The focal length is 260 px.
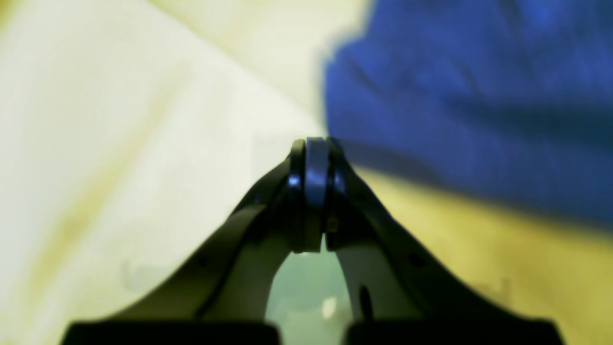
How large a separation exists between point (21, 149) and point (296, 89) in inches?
7.08

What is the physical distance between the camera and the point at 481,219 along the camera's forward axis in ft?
0.406

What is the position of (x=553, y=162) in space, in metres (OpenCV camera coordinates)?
(0.114, -0.006, 0.122)

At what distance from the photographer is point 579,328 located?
11.0 centimetres

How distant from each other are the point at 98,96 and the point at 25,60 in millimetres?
69

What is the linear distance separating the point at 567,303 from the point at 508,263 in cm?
2.8

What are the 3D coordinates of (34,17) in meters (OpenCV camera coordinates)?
(-0.196, -0.111, 0.178)

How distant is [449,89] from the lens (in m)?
0.136

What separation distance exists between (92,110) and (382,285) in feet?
0.637

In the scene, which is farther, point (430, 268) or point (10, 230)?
point (10, 230)

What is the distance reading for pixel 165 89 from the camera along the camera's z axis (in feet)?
0.516

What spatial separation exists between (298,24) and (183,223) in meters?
0.132

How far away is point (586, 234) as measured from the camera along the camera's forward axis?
11.5 centimetres

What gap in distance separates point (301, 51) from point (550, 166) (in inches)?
5.49

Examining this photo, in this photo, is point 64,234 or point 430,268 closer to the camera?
point 430,268

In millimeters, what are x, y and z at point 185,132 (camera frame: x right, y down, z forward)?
(-73, -25, 151)

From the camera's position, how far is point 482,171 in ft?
0.416

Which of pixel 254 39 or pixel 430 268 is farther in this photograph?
pixel 254 39

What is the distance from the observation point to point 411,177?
5.21 inches

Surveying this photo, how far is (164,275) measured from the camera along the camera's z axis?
0.453 feet

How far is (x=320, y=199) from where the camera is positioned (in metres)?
0.096
